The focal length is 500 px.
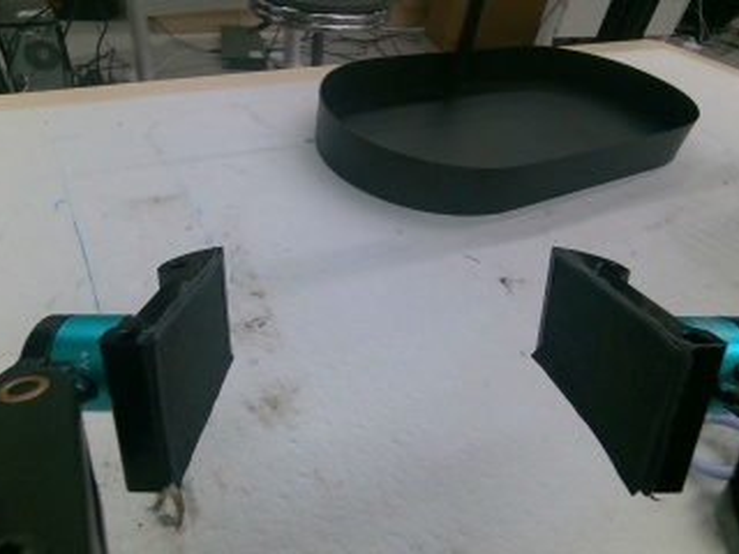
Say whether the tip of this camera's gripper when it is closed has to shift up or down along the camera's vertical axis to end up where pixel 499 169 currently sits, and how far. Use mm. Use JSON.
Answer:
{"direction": "up", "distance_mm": 63}

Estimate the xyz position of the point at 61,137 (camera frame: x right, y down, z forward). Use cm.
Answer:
(-18.2, -8.3, 28.5)

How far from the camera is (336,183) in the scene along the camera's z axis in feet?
0.941

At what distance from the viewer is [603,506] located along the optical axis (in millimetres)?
165

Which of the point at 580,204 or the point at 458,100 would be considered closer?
the point at 580,204

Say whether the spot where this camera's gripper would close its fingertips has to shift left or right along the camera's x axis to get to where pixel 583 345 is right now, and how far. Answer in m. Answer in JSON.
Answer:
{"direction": "right", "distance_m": 0.037}

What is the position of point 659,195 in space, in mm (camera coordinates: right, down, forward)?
(185, -53, 330)

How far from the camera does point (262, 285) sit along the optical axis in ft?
0.714

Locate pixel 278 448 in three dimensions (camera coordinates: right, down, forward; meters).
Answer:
(-0.030, 0.056, 0.163)

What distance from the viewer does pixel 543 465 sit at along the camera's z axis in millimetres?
173

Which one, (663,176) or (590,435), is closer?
(590,435)

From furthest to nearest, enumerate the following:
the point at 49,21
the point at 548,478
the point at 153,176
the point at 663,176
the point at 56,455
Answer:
the point at 49,21, the point at 663,176, the point at 153,176, the point at 548,478, the point at 56,455

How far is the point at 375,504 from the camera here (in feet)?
0.506

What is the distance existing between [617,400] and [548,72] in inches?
16.72

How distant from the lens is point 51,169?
25.9cm

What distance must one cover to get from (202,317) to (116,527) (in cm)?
9.1

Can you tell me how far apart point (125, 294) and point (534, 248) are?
199mm

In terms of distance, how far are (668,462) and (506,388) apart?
119 millimetres

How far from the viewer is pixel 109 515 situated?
13.9 centimetres

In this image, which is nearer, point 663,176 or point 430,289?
point 430,289

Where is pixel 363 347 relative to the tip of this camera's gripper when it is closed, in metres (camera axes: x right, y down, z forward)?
(-0.006, 0.021, 0.086)

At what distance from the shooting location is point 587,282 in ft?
0.310

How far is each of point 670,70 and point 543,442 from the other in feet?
1.722

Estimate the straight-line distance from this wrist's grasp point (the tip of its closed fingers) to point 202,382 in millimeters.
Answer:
43

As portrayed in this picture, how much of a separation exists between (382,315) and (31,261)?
0.503ft

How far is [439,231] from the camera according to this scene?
0.265 m

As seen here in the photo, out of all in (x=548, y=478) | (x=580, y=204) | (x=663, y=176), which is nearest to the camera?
(x=548, y=478)
